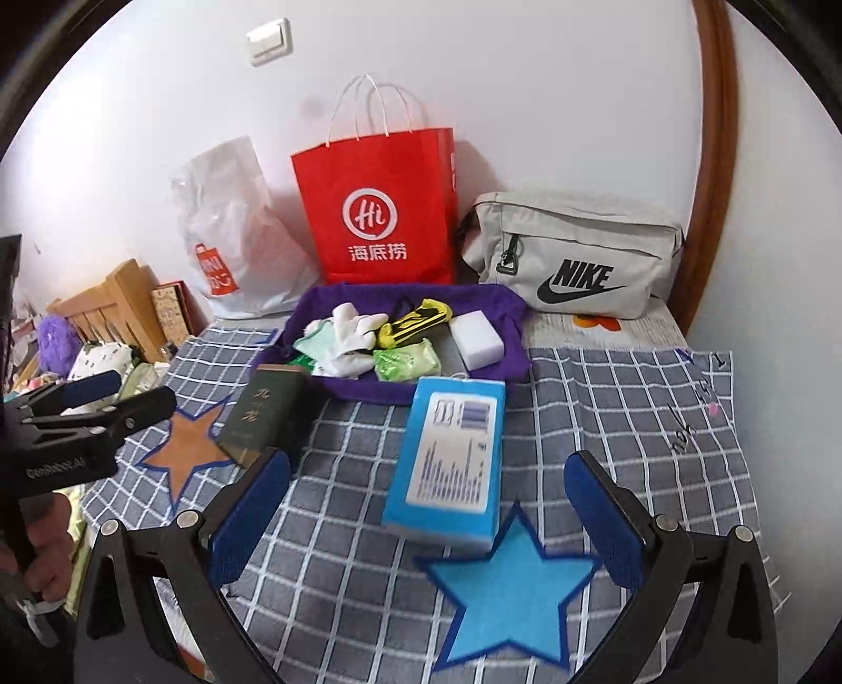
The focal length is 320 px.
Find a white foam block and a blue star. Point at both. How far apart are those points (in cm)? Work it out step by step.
White foam block: pixel (480, 348), depth: about 39.3 cm
Blue star: pixel (510, 594), depth: about 21.4 cm
Gap across the image: about 21.3 cm
Depth gap = 39.3 - 21.4 = 17.9 cm
Distance = sqrt(gap across the image^2 + depth gap^2) = sqrt(21.3^2 + 17.9^2) = 27.8 cm
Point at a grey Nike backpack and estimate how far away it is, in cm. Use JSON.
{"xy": [568, 252], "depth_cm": 41.7}
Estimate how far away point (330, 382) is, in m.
0.373
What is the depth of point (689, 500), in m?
0.237
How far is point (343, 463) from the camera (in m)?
0.330
